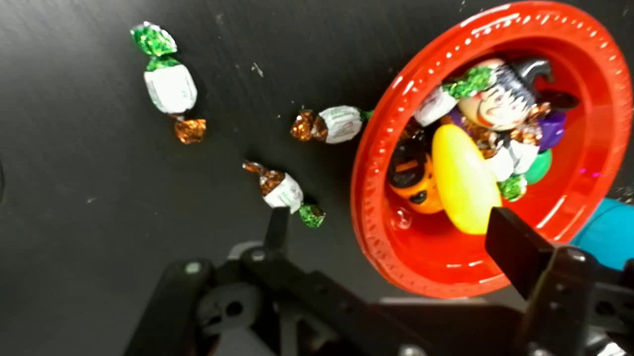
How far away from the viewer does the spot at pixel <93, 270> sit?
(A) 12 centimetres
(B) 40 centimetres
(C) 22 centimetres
C
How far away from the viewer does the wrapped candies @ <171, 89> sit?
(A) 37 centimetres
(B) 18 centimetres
B
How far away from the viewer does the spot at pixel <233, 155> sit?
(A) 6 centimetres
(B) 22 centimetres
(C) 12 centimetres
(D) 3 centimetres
B
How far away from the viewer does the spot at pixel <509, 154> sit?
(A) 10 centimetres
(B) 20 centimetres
B
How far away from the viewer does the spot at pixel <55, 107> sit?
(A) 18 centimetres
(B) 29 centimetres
A
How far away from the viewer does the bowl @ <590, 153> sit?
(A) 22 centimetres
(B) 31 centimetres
A
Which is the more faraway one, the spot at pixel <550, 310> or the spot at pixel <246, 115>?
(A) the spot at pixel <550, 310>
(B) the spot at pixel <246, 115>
B
